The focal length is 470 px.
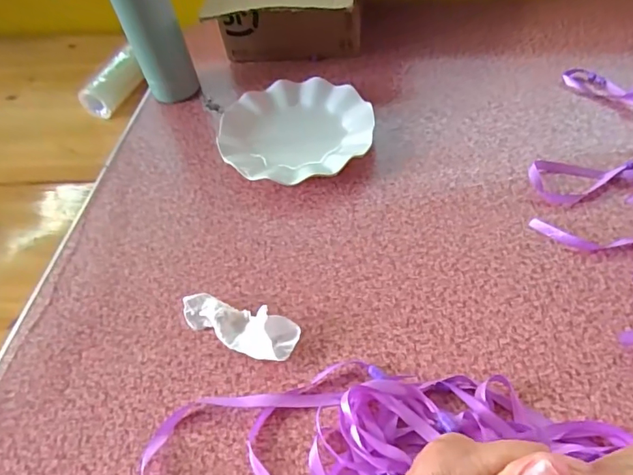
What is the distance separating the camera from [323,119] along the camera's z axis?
1.920 ft

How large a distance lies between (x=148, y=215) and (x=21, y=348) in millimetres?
173

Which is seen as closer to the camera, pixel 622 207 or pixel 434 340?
pixel 434 340

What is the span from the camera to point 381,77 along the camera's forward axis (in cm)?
64.3

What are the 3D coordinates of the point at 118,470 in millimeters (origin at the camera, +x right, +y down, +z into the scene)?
(-149, 176, 366)

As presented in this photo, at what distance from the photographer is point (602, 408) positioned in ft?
1.151

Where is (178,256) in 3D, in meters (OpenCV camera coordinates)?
(-0.140, 0.019, 0.488)

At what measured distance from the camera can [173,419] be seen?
0.384m

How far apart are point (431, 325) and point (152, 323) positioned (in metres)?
0.252

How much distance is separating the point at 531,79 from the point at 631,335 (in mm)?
367

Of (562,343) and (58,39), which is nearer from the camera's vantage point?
(562,343)

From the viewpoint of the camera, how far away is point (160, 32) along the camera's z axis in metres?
0.585

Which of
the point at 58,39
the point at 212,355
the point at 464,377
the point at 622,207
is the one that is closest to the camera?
the point at 464,377

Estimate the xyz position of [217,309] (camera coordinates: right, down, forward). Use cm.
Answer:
(-8.6, 6.3, 41.6)

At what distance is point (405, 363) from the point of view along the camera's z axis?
393 mm

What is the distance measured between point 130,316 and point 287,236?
167mm

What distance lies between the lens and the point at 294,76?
2.168 ft

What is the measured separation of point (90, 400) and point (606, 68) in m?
0.698

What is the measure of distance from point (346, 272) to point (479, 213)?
15.2 centimetres

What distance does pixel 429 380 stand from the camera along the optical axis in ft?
1.241

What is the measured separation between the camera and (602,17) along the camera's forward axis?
0.686m

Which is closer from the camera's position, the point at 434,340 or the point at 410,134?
the point at 434,340

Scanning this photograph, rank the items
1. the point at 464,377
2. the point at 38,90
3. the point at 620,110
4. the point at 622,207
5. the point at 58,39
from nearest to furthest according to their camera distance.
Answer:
the point at 464,377
the point at 622,207
the point at 620,110
the point at 38,90
the point at 58,39
